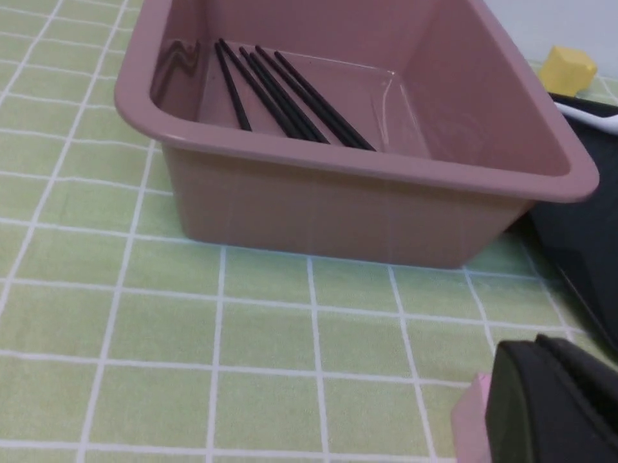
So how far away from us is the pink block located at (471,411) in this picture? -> The distance from the camera to the pink block located at (471,411) is 24.5 centimeters.
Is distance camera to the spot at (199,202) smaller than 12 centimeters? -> No
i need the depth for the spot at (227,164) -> The image puts the spot at (227,164) at a depth of 25.4 centimeters.
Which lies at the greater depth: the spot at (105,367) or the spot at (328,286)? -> Seen from the camera, of the spot at (105,367) and the spot at (328,286) the further one is the spot at (328,286).
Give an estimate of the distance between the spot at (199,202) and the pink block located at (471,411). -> The vector from the spot at (199,202) to the pink block located at (471,411) has a length of 15.5 centimeters.
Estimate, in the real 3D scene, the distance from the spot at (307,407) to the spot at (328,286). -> The Euclidean distance from the spot at (307,407) to the spot at (328,286) measures 7.4 centimeters.
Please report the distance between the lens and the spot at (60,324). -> In camera coordinates, the spot at (60,324) has a depth of 25.7 centimeters.
